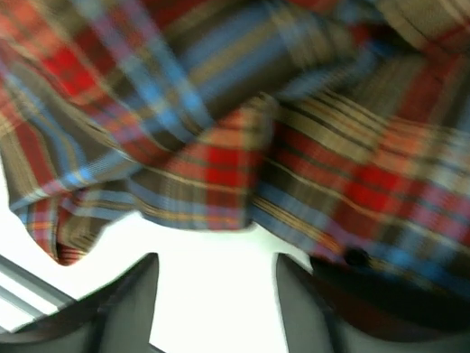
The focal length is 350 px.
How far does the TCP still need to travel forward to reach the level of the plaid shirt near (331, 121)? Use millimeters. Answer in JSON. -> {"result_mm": 64}
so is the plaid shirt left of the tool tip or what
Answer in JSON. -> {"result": false}
